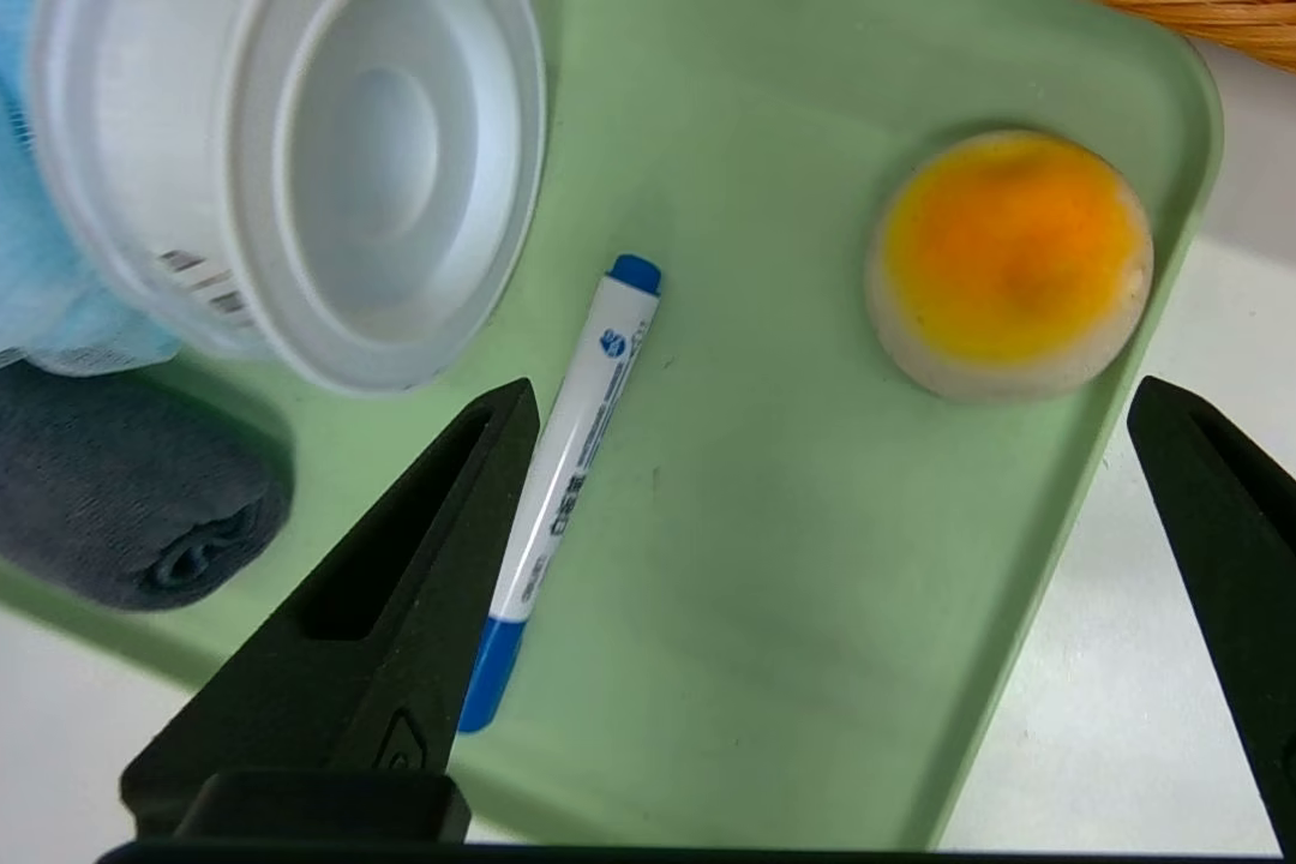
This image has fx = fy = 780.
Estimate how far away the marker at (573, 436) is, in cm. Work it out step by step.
Physical span ≈ 14.7 cm
Edge pixels: (459, 734), (642, 259)
Span in the image = √((642 - 459)² + (734 - 259)²) = 509 px
Distance = focal length × physical span / span in the image = 780 × 14.7 / 509 = 22.5 cm
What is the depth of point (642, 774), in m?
0.23
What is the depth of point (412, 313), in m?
0.18
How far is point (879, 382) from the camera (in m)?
0.22
